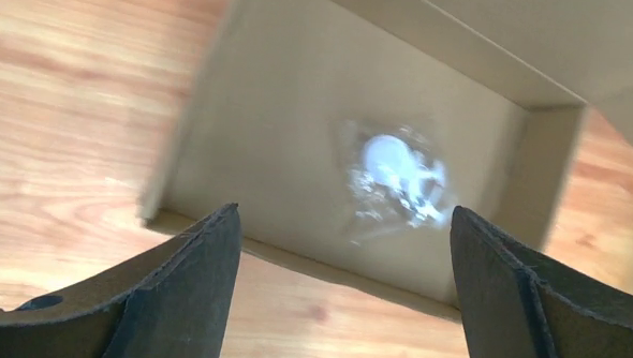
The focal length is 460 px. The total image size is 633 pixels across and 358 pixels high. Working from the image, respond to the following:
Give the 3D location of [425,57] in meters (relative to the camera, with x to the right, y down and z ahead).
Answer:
(0.085, -0.095, 0.352)

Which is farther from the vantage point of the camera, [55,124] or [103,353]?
[55,124]

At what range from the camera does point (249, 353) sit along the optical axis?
1.087ft

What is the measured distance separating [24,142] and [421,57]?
271 millimetres

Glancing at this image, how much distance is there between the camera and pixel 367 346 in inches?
14.07

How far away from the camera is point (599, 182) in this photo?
0.41 metres

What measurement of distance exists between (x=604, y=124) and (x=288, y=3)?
1.022 feet

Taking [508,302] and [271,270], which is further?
[271,270]

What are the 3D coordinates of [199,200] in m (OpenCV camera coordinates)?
(-0.077, 0.014, 0.313)

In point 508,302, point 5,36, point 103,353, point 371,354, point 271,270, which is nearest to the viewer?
point 103,353

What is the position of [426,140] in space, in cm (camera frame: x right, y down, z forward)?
(8.6, -3.0, 35.7)

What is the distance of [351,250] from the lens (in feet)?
1.14

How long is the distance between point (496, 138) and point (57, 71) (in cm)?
31.9

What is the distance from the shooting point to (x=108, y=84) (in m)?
0.29

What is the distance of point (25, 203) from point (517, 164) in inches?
13.94

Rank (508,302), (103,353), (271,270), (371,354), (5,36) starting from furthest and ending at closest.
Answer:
(371,354) → (271,270) → (5,36) → (508,302) → (103,353)

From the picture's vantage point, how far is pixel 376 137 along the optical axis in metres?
0.34

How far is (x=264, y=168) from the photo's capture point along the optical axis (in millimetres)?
324

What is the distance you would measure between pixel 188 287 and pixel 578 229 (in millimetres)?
409

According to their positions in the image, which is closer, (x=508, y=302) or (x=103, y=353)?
(x=103, y=353)

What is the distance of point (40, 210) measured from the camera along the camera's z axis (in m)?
0.29

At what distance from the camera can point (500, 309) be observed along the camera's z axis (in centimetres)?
10.1

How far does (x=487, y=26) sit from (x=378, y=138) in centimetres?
10.9
